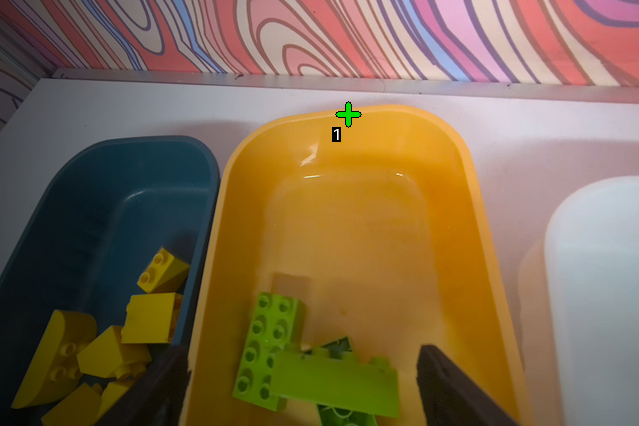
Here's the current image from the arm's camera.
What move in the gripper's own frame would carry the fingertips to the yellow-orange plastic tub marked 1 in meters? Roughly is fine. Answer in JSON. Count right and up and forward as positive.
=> {"right_m": 0.04, "up_m": 0.04, "forward_m": 0.15}
